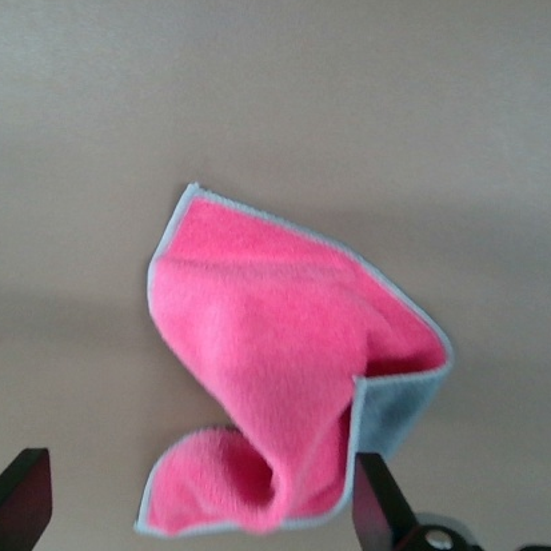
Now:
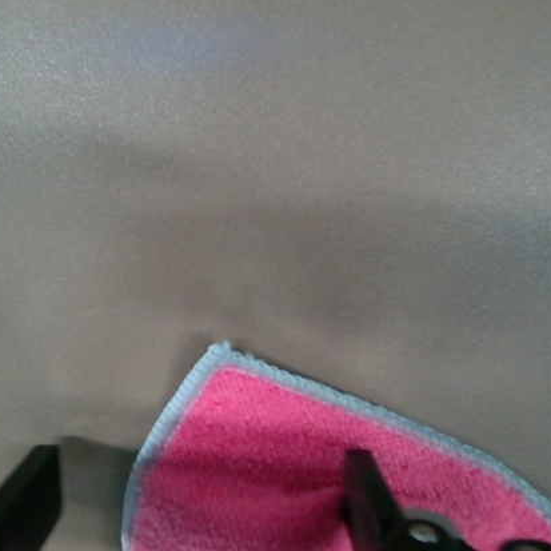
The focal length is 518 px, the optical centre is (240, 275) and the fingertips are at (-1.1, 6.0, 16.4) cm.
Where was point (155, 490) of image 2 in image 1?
[162, 268]
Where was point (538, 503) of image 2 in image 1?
[367, 267]
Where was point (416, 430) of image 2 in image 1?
[301, 230]
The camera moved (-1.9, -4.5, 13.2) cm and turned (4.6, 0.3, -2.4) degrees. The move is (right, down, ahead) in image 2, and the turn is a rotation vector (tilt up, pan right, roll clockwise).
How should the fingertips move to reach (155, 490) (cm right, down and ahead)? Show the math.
In image 1: (162, 268)
Lens distortion: small
With the camera's turn undone = (162, 268) rotated by (-4.6, -0.3, 2.4) degrees = (159, 306)
Shift in y = 306 - 490 = -184 px
Pixels from centre = 306 - 275 = 31 px
Depth = (focal length * move down - pixels from centre * move ahead) / shift = (518 * (-4.5) - 31 * 13.2) / (-184) = (-2331 - 409.2) / (-184) = -2740.2 / (-184) = 14.9 cm
Right of the camera = (x - centre x) * depth / focal length = (155 - 240) * 14.9 / 518 = -2.4 cm
Down from the camera = (y - centre y) * depth / focal length = (490 - 275) * 14.9 / 518 = 6.2 cm
From the fingertips = (right, down, depth) - fingertips = (-2.4, 6.2, 14.9) - (-1.1, 6.0, 16.4) = (-1.3, 0.2, -1.5) cm
Between the fingers? yes
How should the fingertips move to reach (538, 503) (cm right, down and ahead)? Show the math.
In image 1: (367, 267)
Lens distortion: small
With the camera's turn undone = (367, 267) rotated by (-4.6, -0.3, 2.4) degrees = (364, 314)
Shift in y = 314 - 503 = -189 px
Pixels from centre = 314 - 275 = 39 px
Depth = (focal length * move down - pixels from centre * move ahead) / shift = (518 * (-4.5) - 39 * 13.2) / (-189) = (-2331 - 514.8) / (-189) = -2845.8 / (-189) = 15.1 cm
Right of the camera = (x - centre x) * depth / focal length = (538 - 240) * 15.1 / 518 = 8.7 cm
Down from the camera = (y - centre y) * depth / focal length = (503 - 275) * 15.1 / 518 = 6.6 cm
From the fingertips = (right, down, depth) - fingertips = (8.7, 6.6, 15.1) - (-1.1, 6.0, 16.4) = (9.8, 0.6, -1.3) cm
Between the fingers? no
